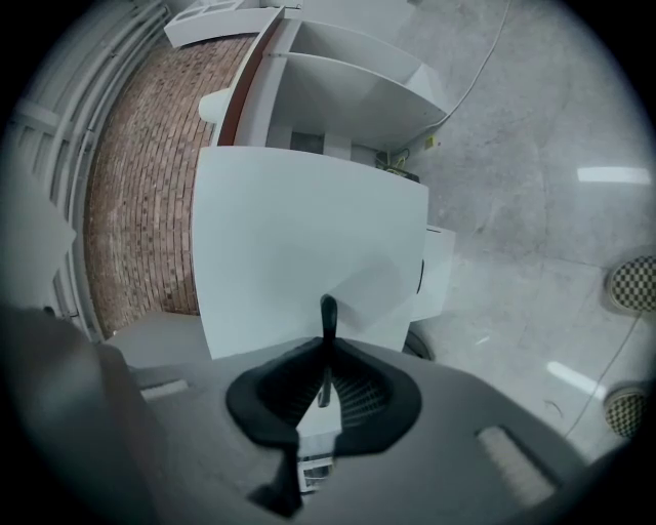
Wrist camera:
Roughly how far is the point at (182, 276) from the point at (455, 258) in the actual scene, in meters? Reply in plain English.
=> The 3D distance between the point at (182, 276) and the point at (455, 258) comes to 1.372 meters.
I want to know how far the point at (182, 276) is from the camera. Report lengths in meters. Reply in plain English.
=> From the lens, the point at (182, 276) is about 0.740 meters away.
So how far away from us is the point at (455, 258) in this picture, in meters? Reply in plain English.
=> The point at (455, 258) appears at a camera distance of 0.483 meters.
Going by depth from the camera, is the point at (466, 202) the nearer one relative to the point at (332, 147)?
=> Yes
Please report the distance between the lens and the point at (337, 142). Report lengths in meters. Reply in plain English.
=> The point at (337, 142) appears at a camera distance of 0.731 meters.
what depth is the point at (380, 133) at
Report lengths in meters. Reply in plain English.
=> The camera is separated from the point at (380, 133) by 0.649 meters.
